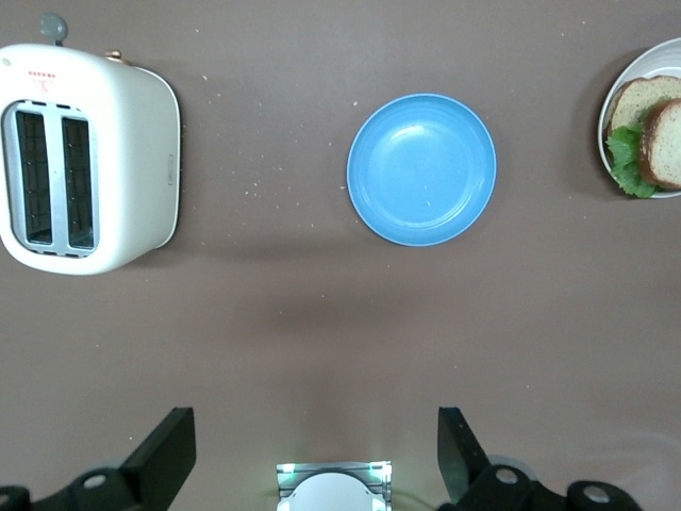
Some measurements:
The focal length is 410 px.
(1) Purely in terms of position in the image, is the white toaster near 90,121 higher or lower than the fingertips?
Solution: In the image, the white toaster near 90,121 appears higher than the fingertips.
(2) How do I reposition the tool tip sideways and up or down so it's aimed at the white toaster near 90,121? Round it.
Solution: Roughly 23 centimetres left and 17 centimetres up.
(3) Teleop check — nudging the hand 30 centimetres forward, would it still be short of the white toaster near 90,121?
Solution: No.
